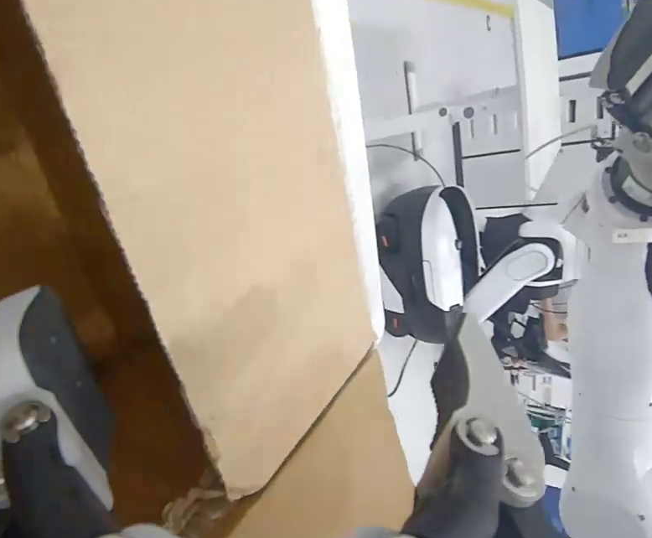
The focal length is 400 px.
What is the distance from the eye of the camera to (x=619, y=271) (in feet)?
1.25

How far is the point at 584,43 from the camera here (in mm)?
4612

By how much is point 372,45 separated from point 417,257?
1.02m

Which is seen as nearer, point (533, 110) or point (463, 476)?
point (463, 476)

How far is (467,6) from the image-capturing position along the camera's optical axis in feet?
9.90

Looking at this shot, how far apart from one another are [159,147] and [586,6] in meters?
5.88

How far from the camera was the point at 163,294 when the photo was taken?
0.11 metres

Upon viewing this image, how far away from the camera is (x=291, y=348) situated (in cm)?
16.6

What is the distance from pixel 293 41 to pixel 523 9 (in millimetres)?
1311

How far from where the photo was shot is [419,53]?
2.35 meters

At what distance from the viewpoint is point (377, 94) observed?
1954mm

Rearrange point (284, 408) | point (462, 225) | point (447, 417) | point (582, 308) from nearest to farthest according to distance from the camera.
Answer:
point (447, 417)
point (284, 408)
point (582, 308)
point (462, 225)

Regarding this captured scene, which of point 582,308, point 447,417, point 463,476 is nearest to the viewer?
point 463,476

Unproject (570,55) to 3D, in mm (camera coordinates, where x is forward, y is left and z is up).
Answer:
(4700, -2564, 2254)

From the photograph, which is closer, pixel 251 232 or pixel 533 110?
pixel 251 232

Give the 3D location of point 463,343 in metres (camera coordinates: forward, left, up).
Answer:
(0.113, -0.036, -0.020)

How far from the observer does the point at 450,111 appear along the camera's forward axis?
4.558 ft

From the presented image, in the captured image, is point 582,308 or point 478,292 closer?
point 582,308

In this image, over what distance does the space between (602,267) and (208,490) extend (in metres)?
0.39

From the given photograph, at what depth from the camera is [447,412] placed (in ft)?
0.34

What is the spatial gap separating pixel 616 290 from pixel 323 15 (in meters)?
0.41

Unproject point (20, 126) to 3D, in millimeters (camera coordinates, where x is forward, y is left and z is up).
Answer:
(202, 170, 82)
